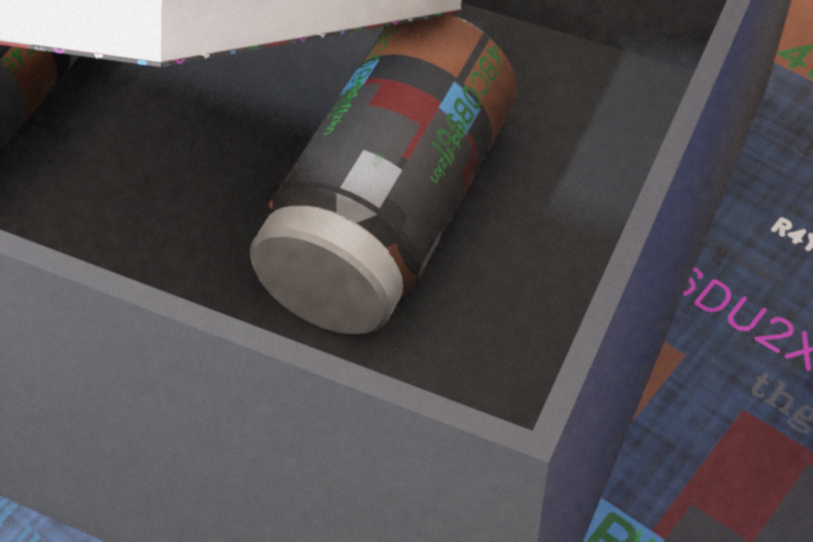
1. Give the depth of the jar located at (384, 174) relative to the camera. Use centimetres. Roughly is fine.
48 cm
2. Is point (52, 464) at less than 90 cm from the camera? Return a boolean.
true
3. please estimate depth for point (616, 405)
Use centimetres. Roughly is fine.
40 cm
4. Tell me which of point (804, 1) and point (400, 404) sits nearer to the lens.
point (400, 404)
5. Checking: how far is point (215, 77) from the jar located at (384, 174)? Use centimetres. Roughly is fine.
14 cm
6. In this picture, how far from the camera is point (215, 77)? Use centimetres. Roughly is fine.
59 cm
